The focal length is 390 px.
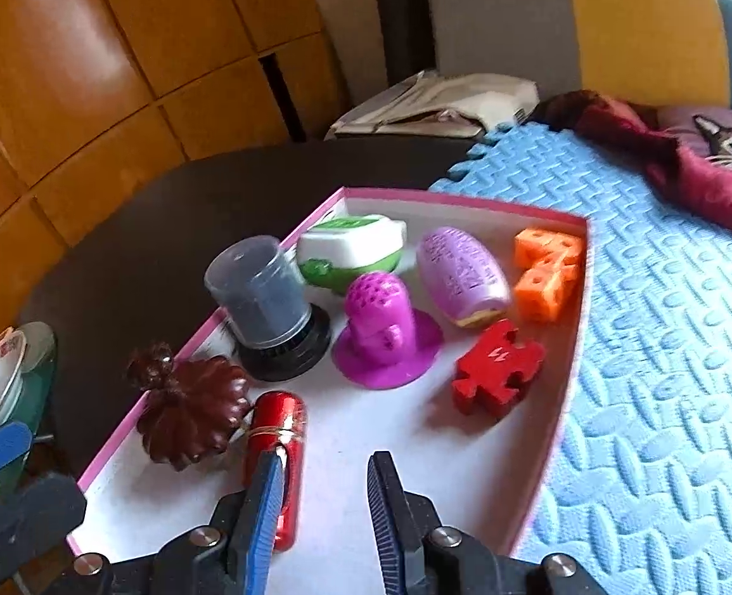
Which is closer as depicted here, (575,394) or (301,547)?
(301,547)

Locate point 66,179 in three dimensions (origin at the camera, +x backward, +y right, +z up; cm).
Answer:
(-63.7, -63.2, 29.0)

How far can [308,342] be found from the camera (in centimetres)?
20.5

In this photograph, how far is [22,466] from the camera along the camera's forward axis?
0.789ft

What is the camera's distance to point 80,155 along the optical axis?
653 mm

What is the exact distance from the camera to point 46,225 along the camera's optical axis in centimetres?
61.6

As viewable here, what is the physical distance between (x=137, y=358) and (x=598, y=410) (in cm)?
21.1

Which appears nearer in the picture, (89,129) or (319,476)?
(319,476)

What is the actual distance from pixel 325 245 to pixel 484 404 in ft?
0.370

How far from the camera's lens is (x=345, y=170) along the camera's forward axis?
44.7cm

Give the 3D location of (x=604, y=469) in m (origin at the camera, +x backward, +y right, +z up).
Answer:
(-0.133, 0.106, -0.068)

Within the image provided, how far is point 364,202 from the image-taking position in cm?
29.0

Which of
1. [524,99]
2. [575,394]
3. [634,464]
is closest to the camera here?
[634,464]

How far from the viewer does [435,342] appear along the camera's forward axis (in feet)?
0.653

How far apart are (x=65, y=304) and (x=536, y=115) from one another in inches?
34.08

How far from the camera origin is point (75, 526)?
2.80 inches

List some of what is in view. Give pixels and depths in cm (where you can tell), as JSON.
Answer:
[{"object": "small cylinder", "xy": [277, 455]}, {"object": "pink-edged tray", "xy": [396, 455]}, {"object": "dark brown pumpkin-shaped mold", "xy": [191, 417], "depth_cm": 15.5}]

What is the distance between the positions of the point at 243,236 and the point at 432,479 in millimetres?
330
